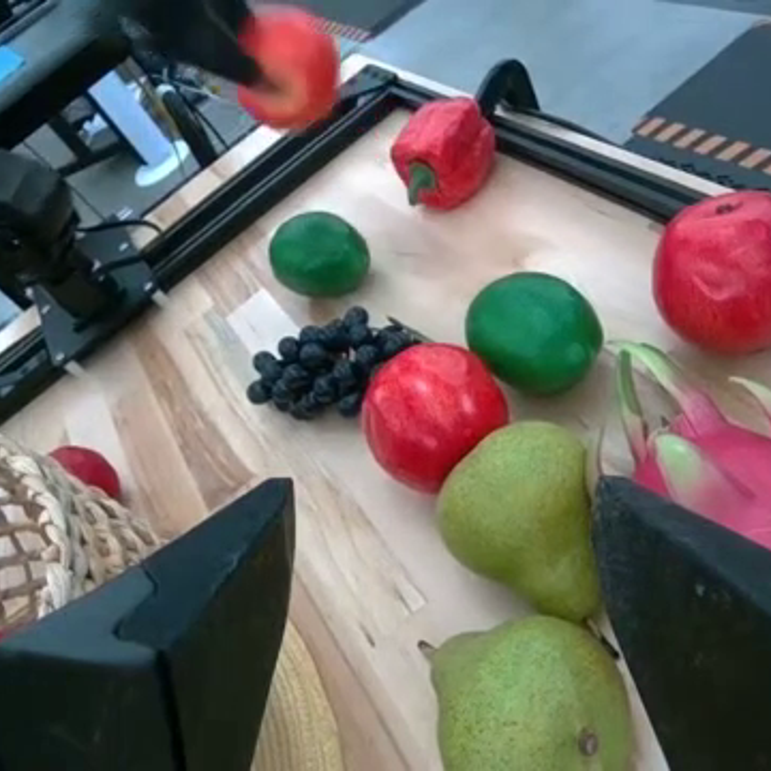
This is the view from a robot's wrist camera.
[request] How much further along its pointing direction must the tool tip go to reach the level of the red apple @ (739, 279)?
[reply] 9.2 in.
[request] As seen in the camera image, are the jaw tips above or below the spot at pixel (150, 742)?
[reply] Above.
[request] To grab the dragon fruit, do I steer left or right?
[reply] Right.
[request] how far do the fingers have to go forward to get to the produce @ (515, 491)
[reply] 7.2 in.
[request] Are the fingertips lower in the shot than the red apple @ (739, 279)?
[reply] Yes.
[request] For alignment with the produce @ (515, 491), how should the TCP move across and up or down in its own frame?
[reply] Right: 1.9 in, down: 3.9 in.
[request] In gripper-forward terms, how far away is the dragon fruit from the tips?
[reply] 5.1 in.
